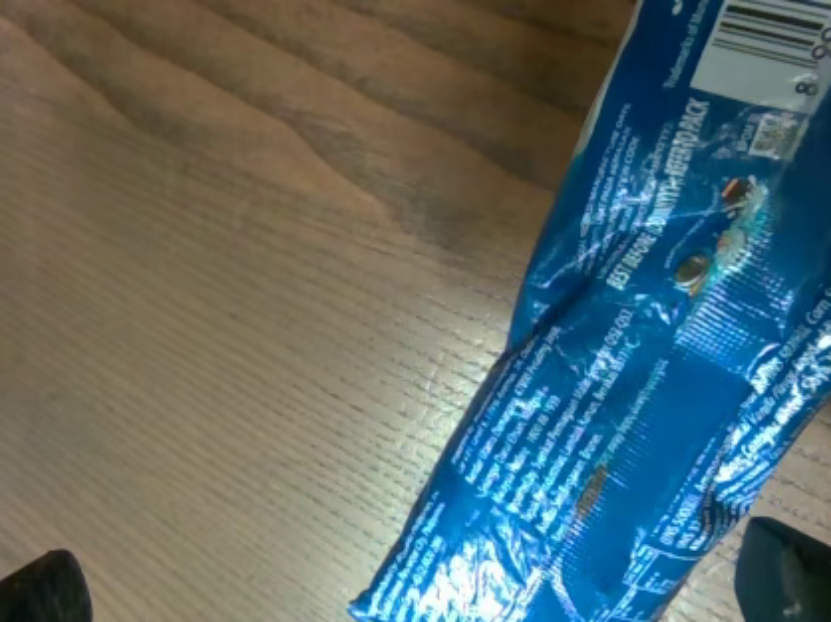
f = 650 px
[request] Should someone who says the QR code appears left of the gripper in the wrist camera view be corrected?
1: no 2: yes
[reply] 2
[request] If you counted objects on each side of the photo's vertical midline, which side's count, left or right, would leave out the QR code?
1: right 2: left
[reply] 2
